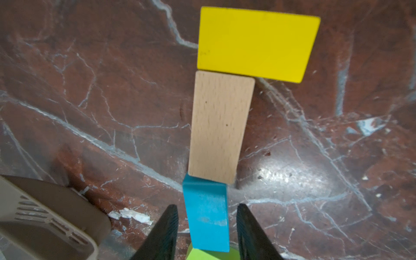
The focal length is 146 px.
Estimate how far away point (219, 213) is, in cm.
9.8
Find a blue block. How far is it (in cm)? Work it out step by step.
Pixel: (206, 214)
Opposite edges: (186, 214), (227, 212)
Size in the image = √((227 − 186)² + (214 − 212)²) = 41 px
True size ≈ 2.9 cm
Depth = focal length × true size / size in the image = 146 × 2.9 / 41 = 10.3 cm
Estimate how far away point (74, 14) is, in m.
0.086
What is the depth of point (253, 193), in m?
0.107
